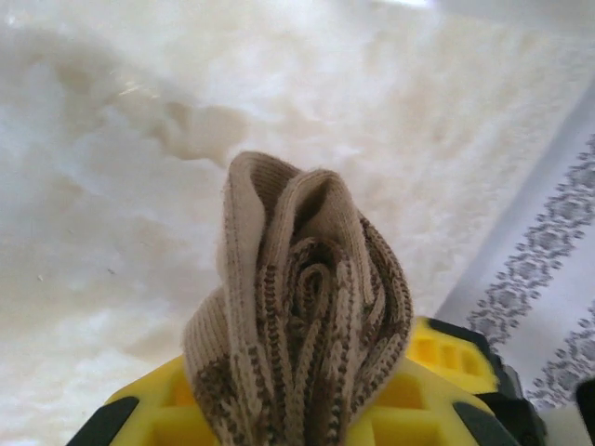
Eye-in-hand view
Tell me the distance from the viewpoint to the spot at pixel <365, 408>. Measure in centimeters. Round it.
6 centimeters

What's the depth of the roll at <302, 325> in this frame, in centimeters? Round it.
7 centimeters

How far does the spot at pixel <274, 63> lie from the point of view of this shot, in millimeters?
158 millimeters

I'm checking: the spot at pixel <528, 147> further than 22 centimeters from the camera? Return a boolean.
true

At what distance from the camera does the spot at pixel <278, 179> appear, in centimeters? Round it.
9 centimeters

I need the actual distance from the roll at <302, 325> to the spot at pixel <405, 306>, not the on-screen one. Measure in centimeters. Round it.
2 centimeters

